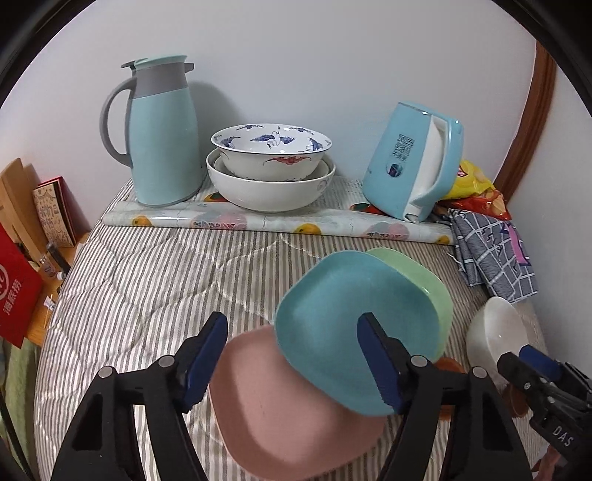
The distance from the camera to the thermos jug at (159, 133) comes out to 0.245 m.
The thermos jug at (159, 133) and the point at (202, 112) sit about 0.137 m from each other.
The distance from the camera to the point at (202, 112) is 0.339 m.
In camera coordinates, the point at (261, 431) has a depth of 0.155 m.
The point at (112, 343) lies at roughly 0.179 m from the camera.
